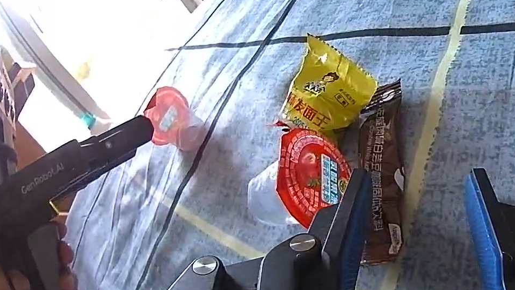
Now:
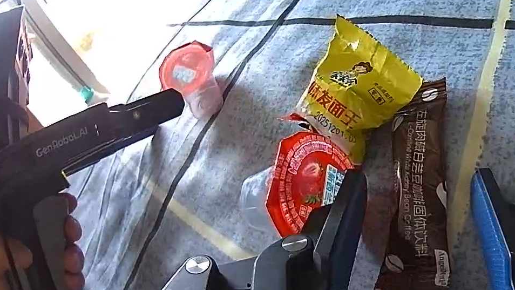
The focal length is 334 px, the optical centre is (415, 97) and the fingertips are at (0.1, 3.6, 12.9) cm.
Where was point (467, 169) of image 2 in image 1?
[421, 156]
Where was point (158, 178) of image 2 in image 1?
[164, 187]
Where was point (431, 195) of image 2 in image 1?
[390, 180]
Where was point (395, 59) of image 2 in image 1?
[355, 67]
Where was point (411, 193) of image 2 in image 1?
[370, 179]
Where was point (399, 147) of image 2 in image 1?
[363, 142]
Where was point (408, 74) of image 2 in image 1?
[367, 80]
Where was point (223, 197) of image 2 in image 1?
[222, 198]
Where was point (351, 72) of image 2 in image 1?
[321, 81]
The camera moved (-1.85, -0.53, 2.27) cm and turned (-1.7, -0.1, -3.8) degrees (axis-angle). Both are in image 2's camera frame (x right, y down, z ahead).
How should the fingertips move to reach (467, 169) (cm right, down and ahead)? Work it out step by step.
In image 1: (421, 156)
Lens distortion: small
Without the rotation = (421, 156) rotated by (1.7, 0.1, 3.8) degrees = (418, 146)
Disparity in x = 418 - 467 = -49 px
Pixels from centre = 418 - 415 = 3 px
Depth = (focal length * move right - pixels from centre * move ahead) / disparity = (334 * (-1.85) - 3 * 2.27) / (-49) = (-617.9 - 6.81) / (-49) = -624.71 / (-49) = 12.7 cm
Right of the camera = (x - centre x) * depth / focal length = (467 - 415) * 12.7 / 334 = 2.0 cm
Down from the camera = (y - centre y) * depth / focal length = (169 - 97) * 12.7 / 334 = 2.7 cm
Offset = (right, down, depth) - fingertips = (2.0, 2.7, 12.7) - (0.1, 3.6, 12.9) = (1.9, -0.9, -0.2) cm
Between the fingers? yes
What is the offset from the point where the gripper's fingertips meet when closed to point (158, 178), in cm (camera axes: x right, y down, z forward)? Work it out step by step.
In image 1: (164, 187)
Lens distortion: large, but it mostly cancels out here
Without the rotation = (164, 187) rotated by (1.7, 0.1, 3.8) degrees = (162, 160)
Disparity in y = 160 - 178 = -18 px
Pixels from centre = 160 - 97 = 63 px
Depth = (focal length * move down - pixels from centre * move ahead) / disparity = (334 * (-0.53) - 63 * 2.27) / (-18) = (-177.02 - 143.01) / (-18) = -320.03 / (-18) = 17.8 cm
Right of the camera ~ -18.1 cm
Down from the camera ~ 5.7 cm
Offset = (right, down, depth) - fingertips = (-18.1, 5.7, 17.8) - (0.1, 3.6, 12.9) = (-18.2, 2.1, 4.9) cm
Between the fingers? no
